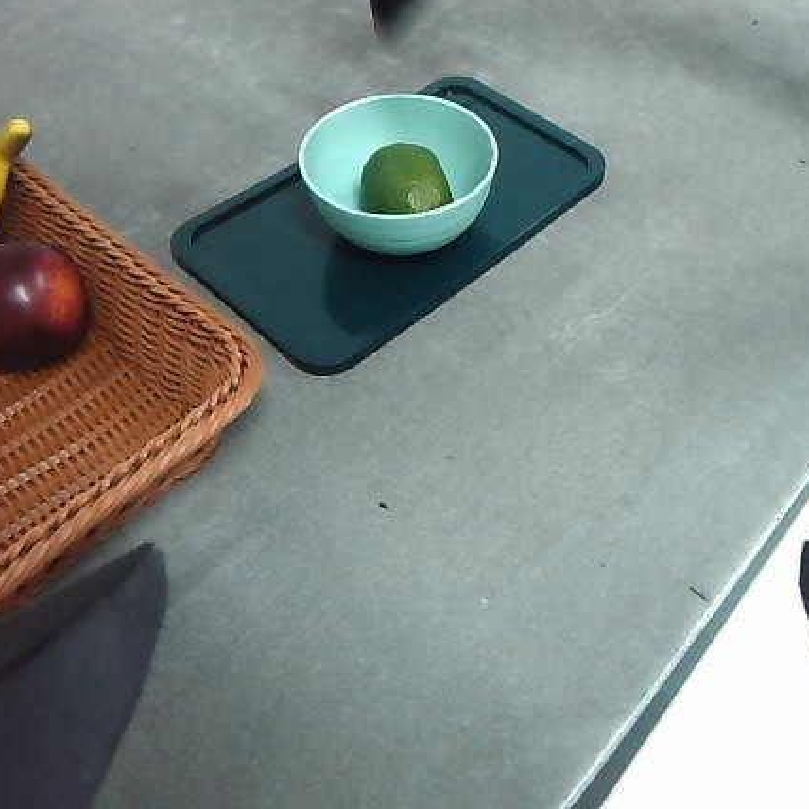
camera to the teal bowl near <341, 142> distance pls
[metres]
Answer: It's roughly 0.547 m from the lens.
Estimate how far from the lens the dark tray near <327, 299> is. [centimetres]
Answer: 51.8 cm.
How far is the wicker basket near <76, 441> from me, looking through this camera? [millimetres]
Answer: The camera is 446 mm from the wicker basket near <76, 441>.
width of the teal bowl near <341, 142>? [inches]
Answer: About 4.6 in.
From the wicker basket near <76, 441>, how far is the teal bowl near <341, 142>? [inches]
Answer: Just about 9.4 in.
